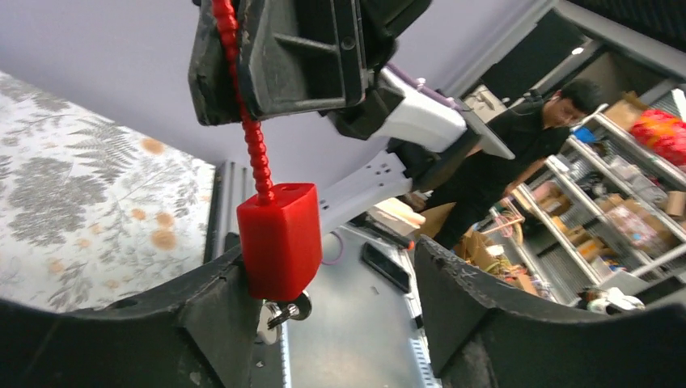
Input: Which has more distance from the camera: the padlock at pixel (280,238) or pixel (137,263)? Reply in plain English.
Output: When pixel (137,263) and the padlock at pixel (280,238) are compared by camera distance, the farther is pixel (137,263).
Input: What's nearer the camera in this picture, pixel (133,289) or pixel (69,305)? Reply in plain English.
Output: Of pixel (133,289) and pixel (69,305), the lower depth value goes to pixel (69,305).
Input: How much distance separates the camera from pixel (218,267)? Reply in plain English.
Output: Pixel (218,267) has a depth from the camera of 4.0 in.
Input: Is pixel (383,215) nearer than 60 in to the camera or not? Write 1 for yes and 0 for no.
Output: 1
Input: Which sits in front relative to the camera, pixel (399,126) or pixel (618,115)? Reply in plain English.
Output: Between pixel (399,126) and pixel (618,115), the one more in the foreground is pixel (399,126).
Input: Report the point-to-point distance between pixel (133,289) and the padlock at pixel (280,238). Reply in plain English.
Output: Straight-line distance, pixel (133,289) to the padlock at pixel (280,238): 17.8 in.
